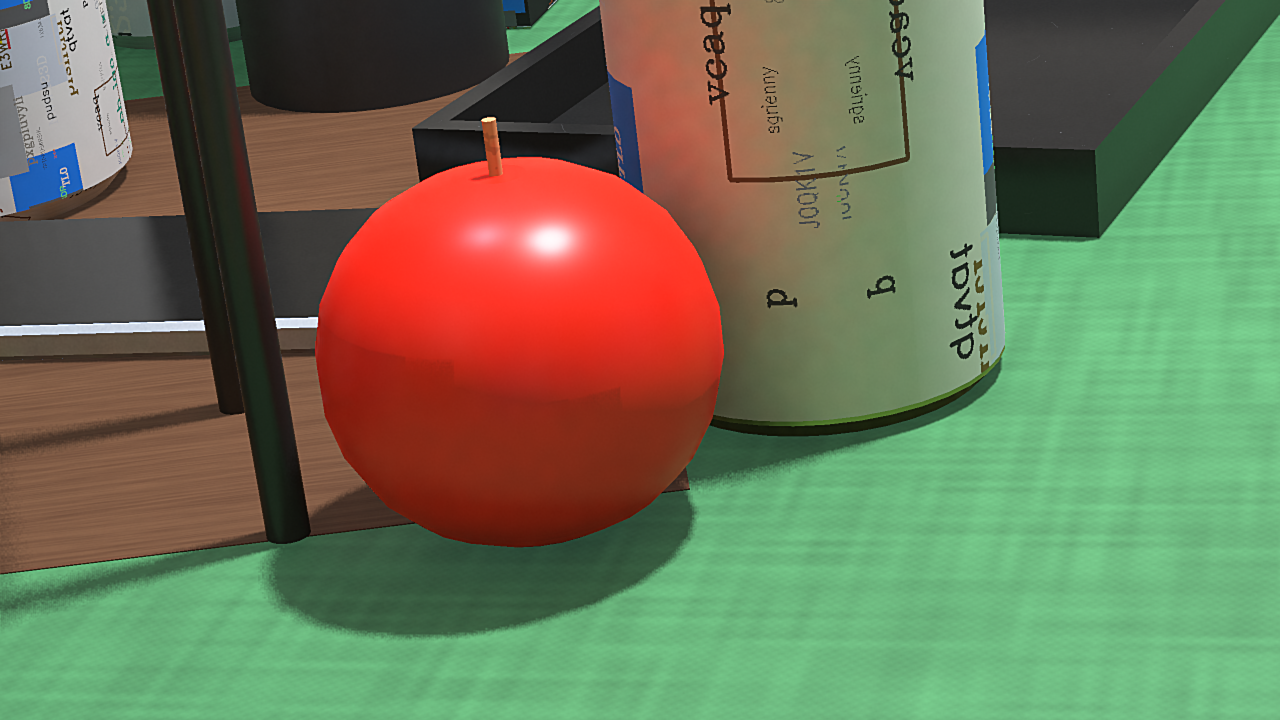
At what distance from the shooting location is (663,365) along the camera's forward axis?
0.491 metres

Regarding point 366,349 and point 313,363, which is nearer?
point 366,349

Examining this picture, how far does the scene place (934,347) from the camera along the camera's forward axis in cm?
54.8

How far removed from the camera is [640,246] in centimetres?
49.5

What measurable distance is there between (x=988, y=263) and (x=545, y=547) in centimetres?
10.7

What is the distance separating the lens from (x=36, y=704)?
484 millimetres

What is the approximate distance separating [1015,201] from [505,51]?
0.225 m

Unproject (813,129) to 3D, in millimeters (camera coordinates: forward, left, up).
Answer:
(525, -32, 42)

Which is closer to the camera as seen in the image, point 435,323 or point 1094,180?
point 435,323

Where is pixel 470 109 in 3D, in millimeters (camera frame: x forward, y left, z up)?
(715, 43, 63)

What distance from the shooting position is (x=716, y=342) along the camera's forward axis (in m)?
0.507

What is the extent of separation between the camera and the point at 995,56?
76.7 cm

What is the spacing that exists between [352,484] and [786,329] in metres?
0.090

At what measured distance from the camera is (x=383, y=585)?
0.512 metres

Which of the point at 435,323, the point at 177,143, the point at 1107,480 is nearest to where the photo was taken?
the point at 435,323

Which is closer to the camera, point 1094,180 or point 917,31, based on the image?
point 917,31

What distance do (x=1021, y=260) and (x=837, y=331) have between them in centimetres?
10.3

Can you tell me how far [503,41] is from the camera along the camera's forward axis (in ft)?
2.693

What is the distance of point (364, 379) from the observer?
19.35 inches

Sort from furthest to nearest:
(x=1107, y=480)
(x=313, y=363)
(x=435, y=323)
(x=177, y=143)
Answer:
(x=313, y=363)
(x=177, y=143)
(x=1107, y=480)
(x=435, y=323)

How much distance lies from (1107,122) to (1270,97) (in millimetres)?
90

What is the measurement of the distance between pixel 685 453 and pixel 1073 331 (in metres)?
0.118

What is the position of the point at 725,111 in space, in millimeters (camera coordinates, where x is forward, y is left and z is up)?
(527, -16, 46)
